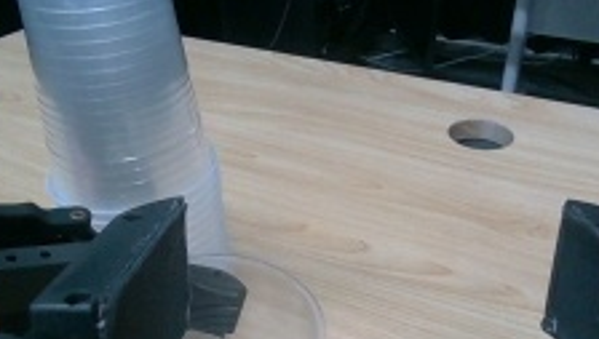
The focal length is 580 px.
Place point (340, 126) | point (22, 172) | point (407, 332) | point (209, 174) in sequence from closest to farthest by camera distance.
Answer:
point (209, 174)
point (407, 332)
point (22, 172)
point (340, 126)

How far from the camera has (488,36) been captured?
2.175m

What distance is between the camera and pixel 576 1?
1.571 meters

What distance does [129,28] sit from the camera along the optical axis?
0.654 feet

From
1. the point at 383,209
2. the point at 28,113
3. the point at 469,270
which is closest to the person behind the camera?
the point at 469,270

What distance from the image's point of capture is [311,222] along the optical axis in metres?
0.363

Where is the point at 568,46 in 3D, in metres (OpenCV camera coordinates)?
(0.931, -0.424, 2.021)

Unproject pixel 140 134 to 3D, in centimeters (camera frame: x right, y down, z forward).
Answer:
(-5.8, -1.2, 21.5)

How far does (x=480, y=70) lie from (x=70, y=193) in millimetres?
1952

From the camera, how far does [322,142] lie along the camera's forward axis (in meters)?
0.450

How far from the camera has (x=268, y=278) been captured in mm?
202

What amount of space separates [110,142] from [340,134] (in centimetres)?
26.6

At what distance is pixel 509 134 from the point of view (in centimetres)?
45.4

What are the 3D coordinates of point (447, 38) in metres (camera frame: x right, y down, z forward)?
(0.567, -0.497, 2.243)

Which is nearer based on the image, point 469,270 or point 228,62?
point 469,270

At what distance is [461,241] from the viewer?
341 millimetres

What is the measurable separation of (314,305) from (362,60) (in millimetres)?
2000

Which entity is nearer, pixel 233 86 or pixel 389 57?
pixel 233 86

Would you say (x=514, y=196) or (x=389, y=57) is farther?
(x=389, y=57)

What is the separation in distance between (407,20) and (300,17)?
54.1 cm

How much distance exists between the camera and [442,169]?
41.1 cm

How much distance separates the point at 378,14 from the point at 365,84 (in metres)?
1.729

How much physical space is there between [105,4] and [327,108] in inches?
12.59
